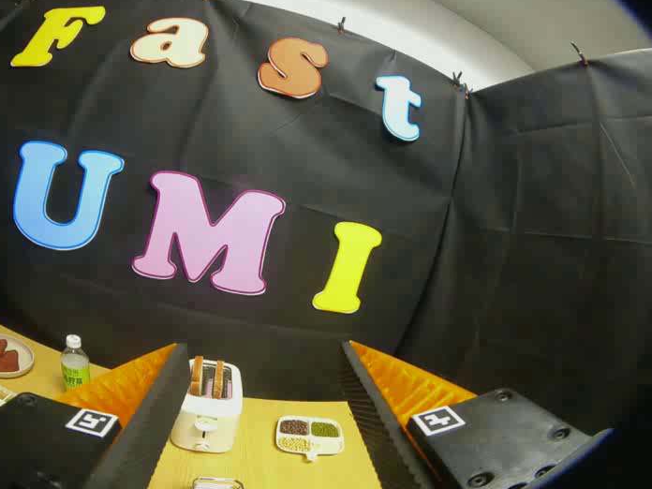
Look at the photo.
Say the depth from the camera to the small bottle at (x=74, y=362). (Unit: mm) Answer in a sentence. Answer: The camera sees the small bottle at (x=74, y=362) at a depth of 372 mm.
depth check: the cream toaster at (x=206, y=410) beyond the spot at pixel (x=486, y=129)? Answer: no
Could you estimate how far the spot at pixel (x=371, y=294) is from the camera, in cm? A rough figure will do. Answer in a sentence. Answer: The spot at pixel (x=371, y=294) is at a depth of 91 cm.
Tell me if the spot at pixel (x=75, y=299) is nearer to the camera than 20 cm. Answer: no
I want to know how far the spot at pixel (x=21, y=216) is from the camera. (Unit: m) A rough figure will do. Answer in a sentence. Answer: The camera sees the spot at pixel (x=21, y=216) at a depth of 0.49 m.
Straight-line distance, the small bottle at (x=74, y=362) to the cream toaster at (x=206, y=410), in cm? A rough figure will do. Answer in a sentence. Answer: The real-world distance between the small bottle at (x=74, y=362) and the cream toaster at (x=206, y=410) is approximately 26 cm.
